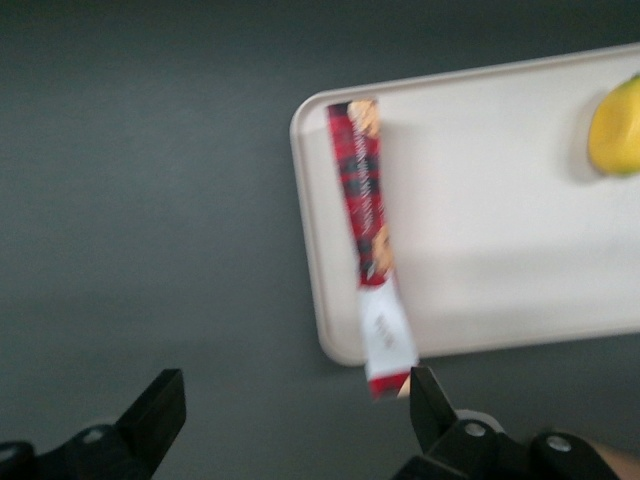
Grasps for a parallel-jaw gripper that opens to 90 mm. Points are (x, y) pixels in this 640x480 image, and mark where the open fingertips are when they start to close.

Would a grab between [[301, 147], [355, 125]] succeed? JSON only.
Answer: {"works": false, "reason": "finger_hits_object"}

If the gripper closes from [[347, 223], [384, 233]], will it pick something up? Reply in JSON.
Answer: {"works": false, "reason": "too_narrow"}

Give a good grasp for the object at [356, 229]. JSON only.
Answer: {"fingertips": [[341, 251], [399, 241]]}

